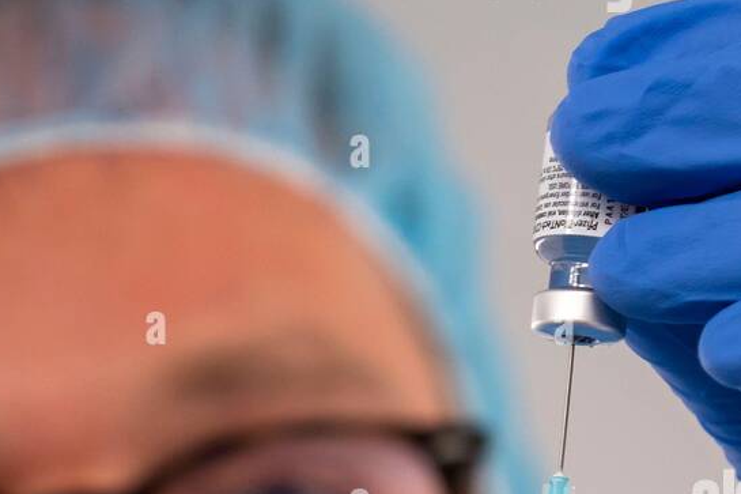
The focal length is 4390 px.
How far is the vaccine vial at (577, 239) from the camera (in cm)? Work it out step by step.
Edge pixels: (548, 138), (544, 337)
Actual size ≈ 2.5 cm
Apparent size = √((548 − 544)² + (337 − 138)²) = 199 px
Distance from the camera = focal length × actual size / apparent size = 4390 × 2.5 / 199 = 55.2 cm
